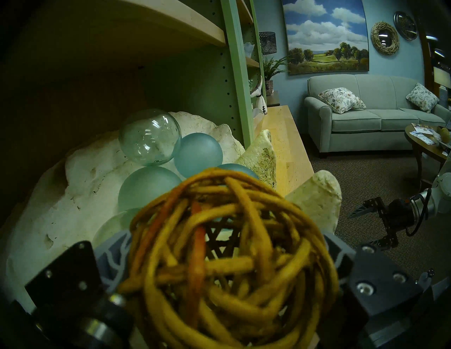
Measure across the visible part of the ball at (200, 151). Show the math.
Actual size ≈ 8.8 cm
Edges: (174, 161), (219, 144)
Size in the image = sqrt((219 - 174)^2 + (161 - 144)^2) = 48 px
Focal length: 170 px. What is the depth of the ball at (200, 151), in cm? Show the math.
Distance = focal length * actual size / size in the image = 170 * 8.8 / 48 = 31.2 cm
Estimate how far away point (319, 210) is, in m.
0.116
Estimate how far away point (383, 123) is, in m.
1.601
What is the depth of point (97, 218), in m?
0.223
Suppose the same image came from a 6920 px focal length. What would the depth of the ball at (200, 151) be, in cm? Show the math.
Distance = focal length * actual size / size in the image = 6920 * 8.8 / 48 = 1268.7 cm
